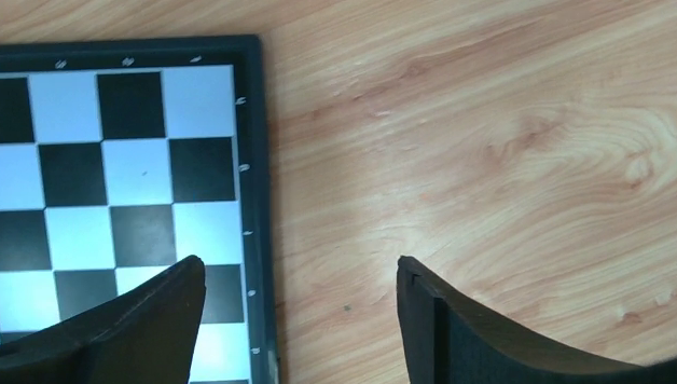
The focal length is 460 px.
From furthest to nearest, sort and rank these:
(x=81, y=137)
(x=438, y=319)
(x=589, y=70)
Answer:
(x=589, y=70), (x=81, y=137), (x=438, y=319)

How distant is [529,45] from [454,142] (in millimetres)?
61

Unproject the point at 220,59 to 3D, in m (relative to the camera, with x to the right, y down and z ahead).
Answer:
(-0.055, -0.062, 0.217)

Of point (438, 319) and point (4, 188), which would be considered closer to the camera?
point (438, 319)

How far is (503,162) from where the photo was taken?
248 millimetres

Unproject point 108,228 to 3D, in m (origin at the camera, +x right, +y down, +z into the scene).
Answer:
(-0.114, 0.018, 0.223)

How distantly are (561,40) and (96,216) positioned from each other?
24.9 cm

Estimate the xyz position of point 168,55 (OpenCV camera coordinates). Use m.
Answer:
(-0.080, -0.064, 0.215)

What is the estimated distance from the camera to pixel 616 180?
0.832ft

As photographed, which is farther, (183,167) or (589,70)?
(589,70)

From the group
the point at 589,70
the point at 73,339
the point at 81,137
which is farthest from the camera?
the point at 589,70

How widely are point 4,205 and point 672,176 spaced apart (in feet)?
1.131

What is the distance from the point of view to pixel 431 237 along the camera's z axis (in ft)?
0.826

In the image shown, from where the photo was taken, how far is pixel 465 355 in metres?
0.082

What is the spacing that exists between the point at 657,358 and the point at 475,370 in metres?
0.260

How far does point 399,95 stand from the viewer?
24.0cm

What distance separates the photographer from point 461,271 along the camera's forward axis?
255mm

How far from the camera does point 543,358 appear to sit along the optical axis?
6.9 centimetres

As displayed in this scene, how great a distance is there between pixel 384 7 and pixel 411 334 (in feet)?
0.557

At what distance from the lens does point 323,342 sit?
25.6 cm

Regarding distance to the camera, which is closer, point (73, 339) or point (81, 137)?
point (73, 339)

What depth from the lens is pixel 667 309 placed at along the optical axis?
10.45 inches
